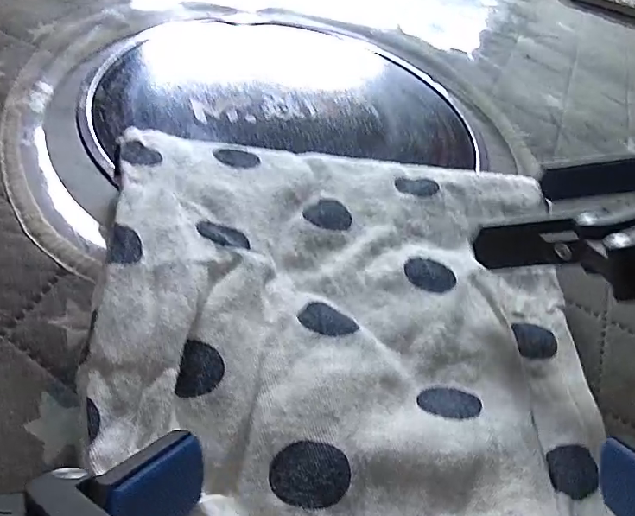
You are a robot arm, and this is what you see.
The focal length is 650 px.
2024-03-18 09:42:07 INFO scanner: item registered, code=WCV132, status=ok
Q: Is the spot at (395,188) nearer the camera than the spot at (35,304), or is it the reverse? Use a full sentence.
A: The nearer to the camera, of the spot at (395,188) and the spot at (35,304), is the spot at (35,304).
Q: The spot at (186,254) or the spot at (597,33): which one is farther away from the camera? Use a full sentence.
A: Given the spot at (186,254) and the spot at (597,33), the farther one from the lens is the spot at (597,33).
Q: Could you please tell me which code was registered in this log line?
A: The registered code is WCV132.
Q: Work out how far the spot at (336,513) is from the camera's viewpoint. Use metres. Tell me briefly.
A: The depth of the spot at (336,513) is 0.154 meters.
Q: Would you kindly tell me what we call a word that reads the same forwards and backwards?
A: A palindrome
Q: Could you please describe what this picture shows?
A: A white cloth with dark spots lies partly over a shiny oval metallic surface on a quilted covering, with black and blue gripper parts at the edges.
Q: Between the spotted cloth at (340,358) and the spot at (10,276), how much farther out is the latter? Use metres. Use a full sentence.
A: In this image, the spot at (10,276) is behind the spotted cloth at (340,358) by roughly 0.035 meters.
